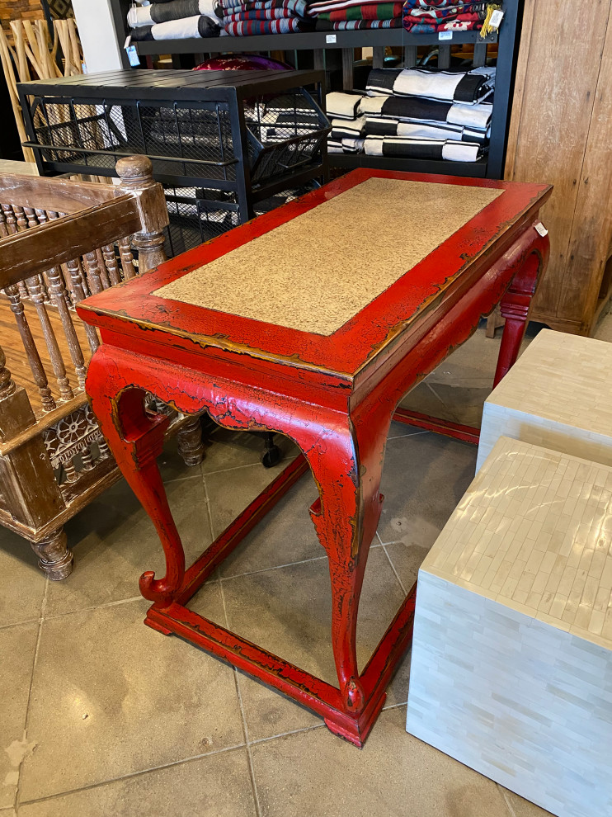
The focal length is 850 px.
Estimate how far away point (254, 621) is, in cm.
229.6
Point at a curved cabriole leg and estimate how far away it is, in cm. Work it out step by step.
Position in the image: (348, 545)
Edges: (348, 418), (350, 740)
Size in pixels = √((350 − 348)² + (740 − 418)²) = 322 px
Actual size ≈ 63.3 cm
Depth = focal length × actual size ÷ size in pixels = 850 × 63.3 ÷ 322 = 167.1 cm
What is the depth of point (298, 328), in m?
1.656
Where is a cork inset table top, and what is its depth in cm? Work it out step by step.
Position in the image: (333, 255)
Edges: (160, 297), (501, 191)
Size in pixels = √((501 − 160)² + (297 − 191)²) = 357 px
Actual size ≈ 82.6 cm
Depth = focal length × actual size ÷ size in pixels = 850 × 82.6 ÷ 357 = 196.7 cm
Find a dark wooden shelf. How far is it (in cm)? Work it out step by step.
Position in the image: (299, 40)
Edges: (136, 48), (495, 35)
Size in pixels = √((495 − 136)² + (48 − 35)²) = 359 px
Actual size ≈ 143.2 cm
Depth = focal length × actual size ÷ size in pixels = 850 × 143.2 ÷ 359 = 339.1 cm
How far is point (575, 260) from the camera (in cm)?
336.2
